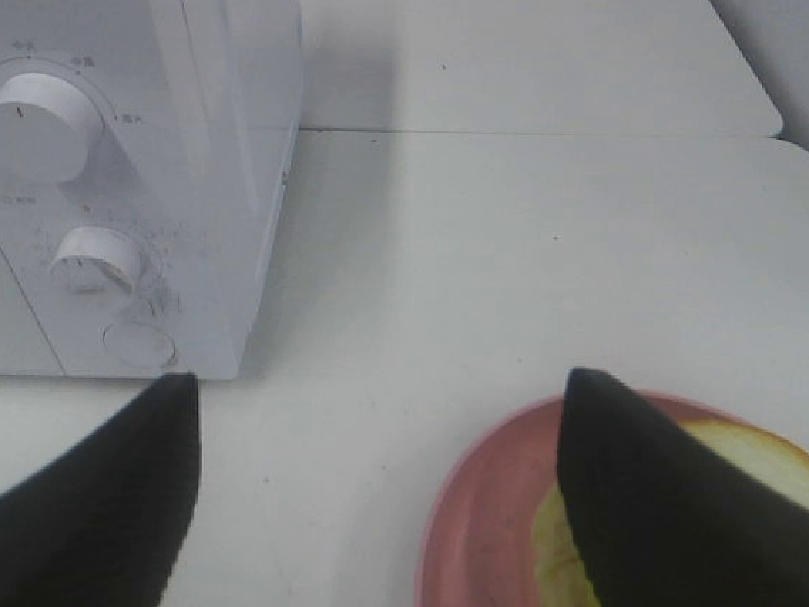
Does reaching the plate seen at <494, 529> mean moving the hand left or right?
My answer: right.
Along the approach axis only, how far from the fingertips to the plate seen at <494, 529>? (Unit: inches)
That'd be 6.4 in.
